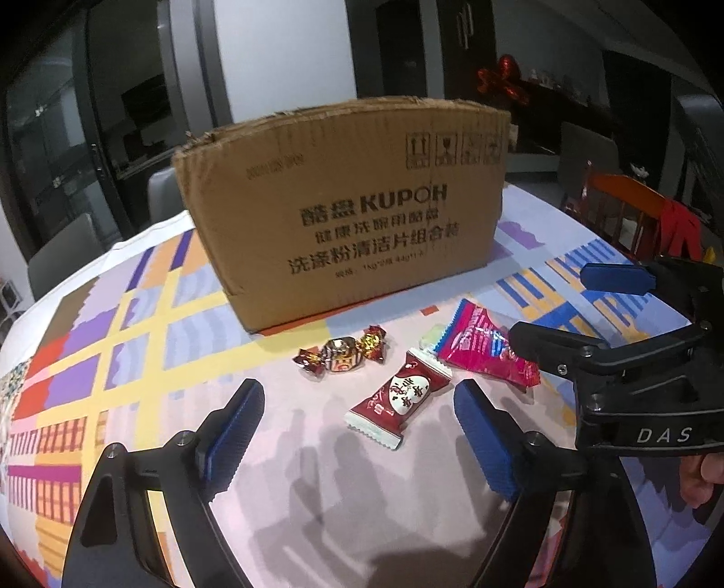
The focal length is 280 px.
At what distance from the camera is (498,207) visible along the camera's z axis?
20.1cm

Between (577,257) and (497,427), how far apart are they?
0.972ft

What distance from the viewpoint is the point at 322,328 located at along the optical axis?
21.5cm

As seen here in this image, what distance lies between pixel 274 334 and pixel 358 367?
7.5cm

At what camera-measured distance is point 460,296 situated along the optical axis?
0.23 meters

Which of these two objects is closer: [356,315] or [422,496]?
[422,496]

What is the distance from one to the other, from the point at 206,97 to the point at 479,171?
136.0cm

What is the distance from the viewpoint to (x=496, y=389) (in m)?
0.16

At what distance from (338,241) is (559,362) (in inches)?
5.81

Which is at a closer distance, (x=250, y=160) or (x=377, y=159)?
(x=250, y=160)

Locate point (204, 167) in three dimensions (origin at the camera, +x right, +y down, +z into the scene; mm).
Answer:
(-83, -76, 120)

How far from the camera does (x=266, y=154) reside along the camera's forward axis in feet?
0.42

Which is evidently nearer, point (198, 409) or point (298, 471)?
point (298, 471)

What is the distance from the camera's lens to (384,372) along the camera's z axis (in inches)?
7.16

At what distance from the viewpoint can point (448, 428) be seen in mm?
148

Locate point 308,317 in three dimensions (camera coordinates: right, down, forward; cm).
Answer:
(-4.1, 0.8, 22.5)

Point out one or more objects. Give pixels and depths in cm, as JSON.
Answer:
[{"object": "patterned tablecloth", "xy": [136, 317], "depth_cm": 25.4}, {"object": "open cardboard box", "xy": [344, 213], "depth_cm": 16.8}]

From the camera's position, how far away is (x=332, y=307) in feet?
0.73
